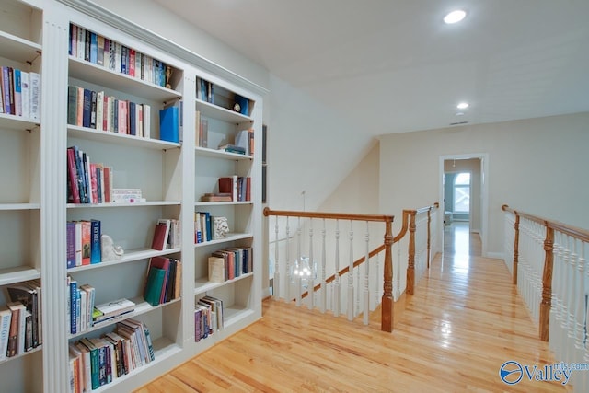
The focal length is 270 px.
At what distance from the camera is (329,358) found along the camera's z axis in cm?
202

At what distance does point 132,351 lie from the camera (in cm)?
172

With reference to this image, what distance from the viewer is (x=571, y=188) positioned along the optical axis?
468 cm

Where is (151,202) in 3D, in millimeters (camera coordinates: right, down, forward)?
(-925, 42, 1776)

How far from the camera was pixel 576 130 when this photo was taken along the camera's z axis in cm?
463

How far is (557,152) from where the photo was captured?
4758 millimetres

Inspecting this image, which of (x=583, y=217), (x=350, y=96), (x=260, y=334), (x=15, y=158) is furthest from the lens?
(x=583, y=217)

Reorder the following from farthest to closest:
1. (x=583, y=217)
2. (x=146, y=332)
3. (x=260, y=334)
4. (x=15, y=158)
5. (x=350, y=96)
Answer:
1. (x=583, y=217)
2. (x=350, y=96)
3. (x=260, y=334)
4. (x=146, y=332)
5. (x=15, y=158)

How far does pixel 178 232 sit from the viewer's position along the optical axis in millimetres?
1963

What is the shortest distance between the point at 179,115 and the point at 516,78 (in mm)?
3696

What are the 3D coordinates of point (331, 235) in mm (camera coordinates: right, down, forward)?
(945, 980, 6973)

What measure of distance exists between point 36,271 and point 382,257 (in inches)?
224

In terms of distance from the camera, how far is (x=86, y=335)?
1707 mm

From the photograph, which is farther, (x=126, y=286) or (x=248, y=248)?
(x=248, y=248)

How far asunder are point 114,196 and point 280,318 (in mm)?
1837

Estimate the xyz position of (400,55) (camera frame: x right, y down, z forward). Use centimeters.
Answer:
(105, -139, 272)

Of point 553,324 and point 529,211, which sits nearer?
point 553,324

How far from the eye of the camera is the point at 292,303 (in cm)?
308

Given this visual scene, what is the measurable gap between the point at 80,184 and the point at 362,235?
19.8 ft

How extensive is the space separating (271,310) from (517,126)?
5412 millimetres

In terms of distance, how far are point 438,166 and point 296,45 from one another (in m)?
4.32

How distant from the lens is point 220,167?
2547 millimetres
